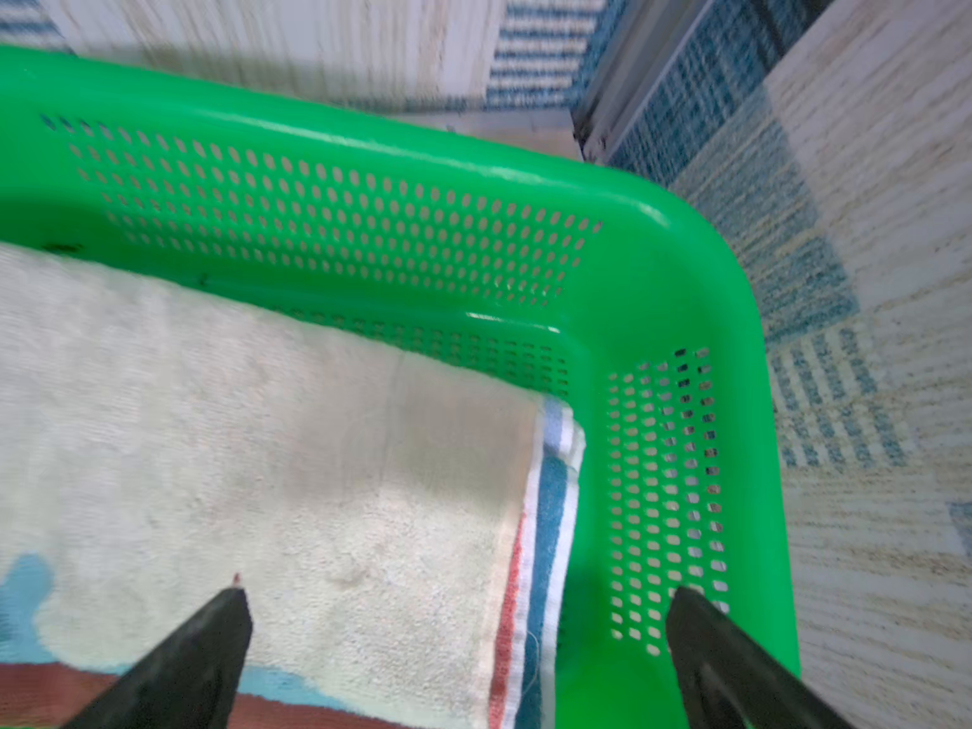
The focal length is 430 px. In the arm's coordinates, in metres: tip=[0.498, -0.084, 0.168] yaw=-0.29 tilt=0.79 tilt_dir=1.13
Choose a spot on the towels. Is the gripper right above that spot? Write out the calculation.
Towels: pixel (185, 409)
Where the gripper would land: (425, 580)
Error right in the picture ≈ -0.093 m
Error up in the picture ≈ 0.059 m
Picture right, in the arm's axes = (cos(yaw), sin(yaw)) = (cos(-0.29), sin(-0.29)) = (0.958, -0.286)
Picture up, in the arm's axes = (-sin(yaw), cos(yaw)) = (0.286, 0.958)
Move = error right × picture right + error up × picture up = -0.093 × (0.958, -0.286) + 0.059 × (0.286, 0.958) = (-0.072, 0.083) m
Goal = tip + move = (0.498, -0.084) + (-0.072, 0.083) = (0.426, -0.001) m
Distance to move = √((-0.072)² + 0.083²) = 0.110 m
Lined up (within 0.02 m)? 0.110 ≥ 0.02, so no
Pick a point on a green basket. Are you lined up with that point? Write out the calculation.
Green basket: pixel (681, 263)
Where the gripper would land: (425, 580)
Error right in the picture ≈ 0.114 m
Error up in the picture ≈ 0.127 m
Picture right, in the arm's axes = (cos(yaw), sin(yaw)) = (cos(-0.29), sin(-0.29)) = (0.958, -0.286)
Picture up, in the arm's axes = (-sin(yaw), cos(yaw)) = (0.286, 0.958)
Move = error right × picture right + error up × picture up = 0.114 × (0.958, -0.286) + 0.127 × (0.286, 0.958) = (0.146, 0.089) m
Goal = tip + move = (0.498, -0.084) + (0.146, 0.089) = (0.644, 0.005) m
Distance to move = √(0.146² + 0.089²) = 0.171 m
Lined up (within 0.02 m)? 0.171 ≥ 0.02, so no
